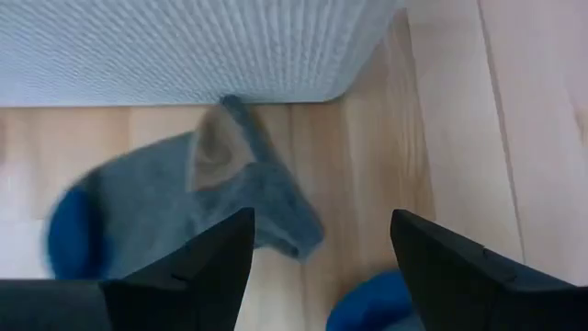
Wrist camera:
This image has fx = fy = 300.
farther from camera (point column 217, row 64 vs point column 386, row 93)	point column 386, row 93
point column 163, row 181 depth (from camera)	17.4 cm
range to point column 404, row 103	17.7 cm
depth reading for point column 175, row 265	6.3 cm
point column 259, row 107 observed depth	17.9 cm
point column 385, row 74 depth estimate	18.0 cm
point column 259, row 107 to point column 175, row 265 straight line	13.0 cm
